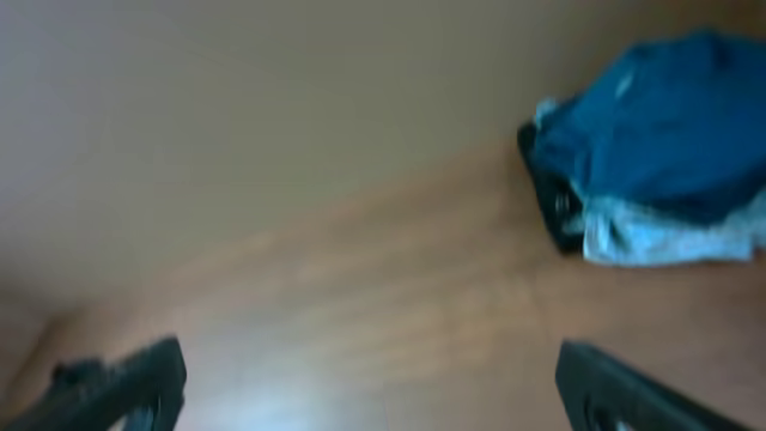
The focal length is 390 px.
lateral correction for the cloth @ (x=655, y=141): Right
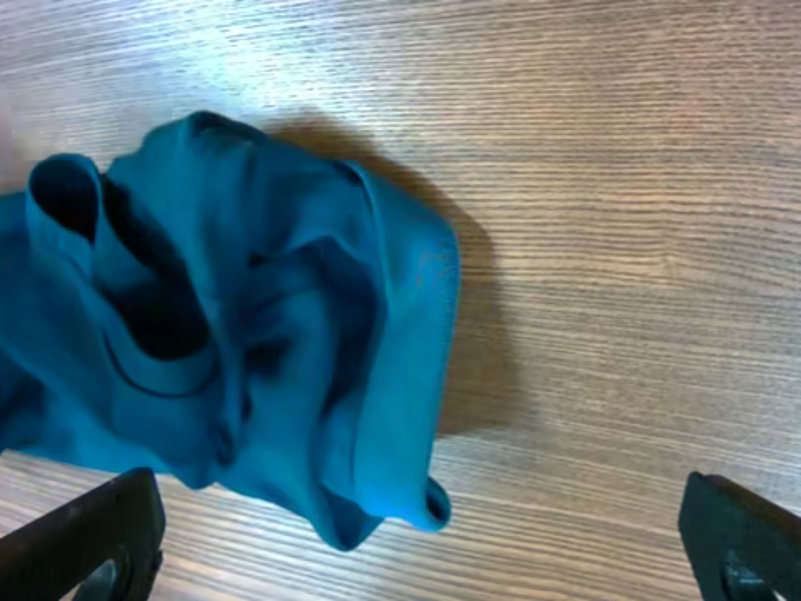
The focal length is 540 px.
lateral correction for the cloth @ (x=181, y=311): Left
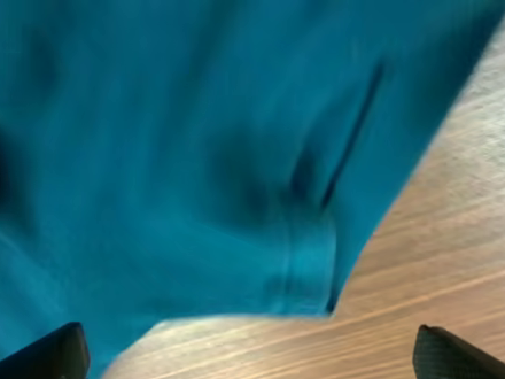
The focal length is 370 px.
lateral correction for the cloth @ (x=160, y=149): Left
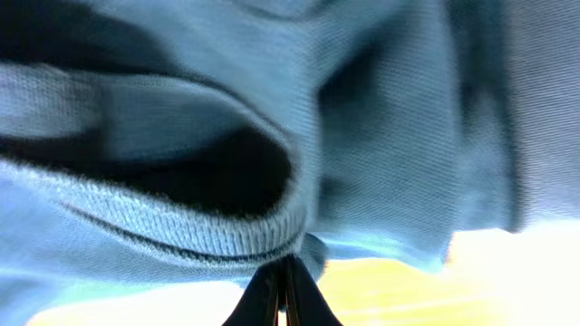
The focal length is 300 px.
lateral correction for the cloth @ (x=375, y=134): Right
